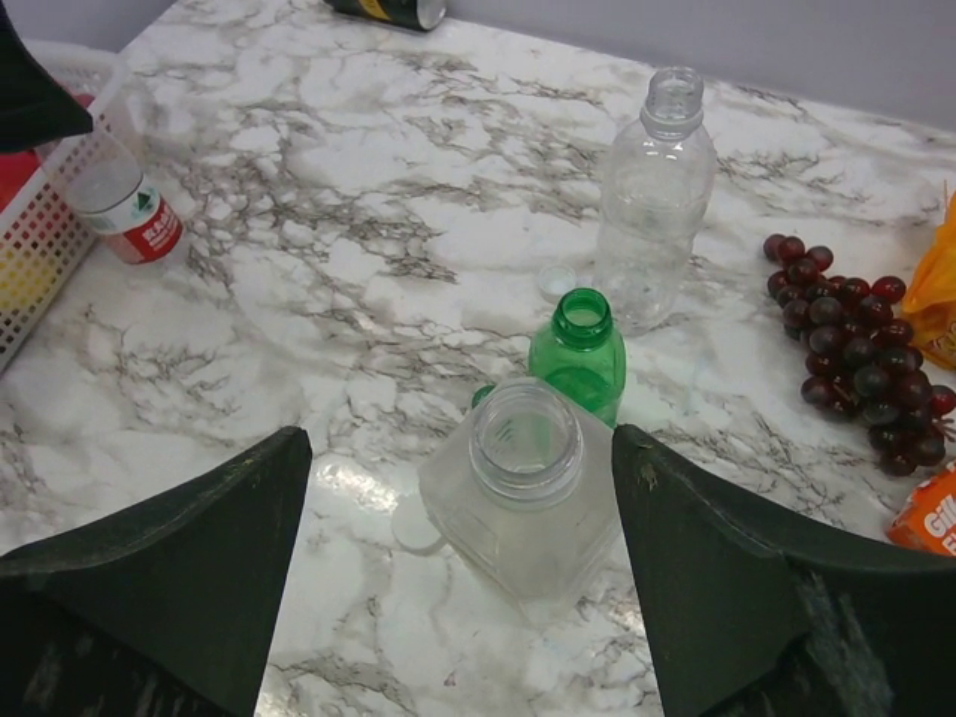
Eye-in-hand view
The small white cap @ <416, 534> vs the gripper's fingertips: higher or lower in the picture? lower
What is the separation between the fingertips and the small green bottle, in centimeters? 17.2
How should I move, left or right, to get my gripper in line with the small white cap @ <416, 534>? left
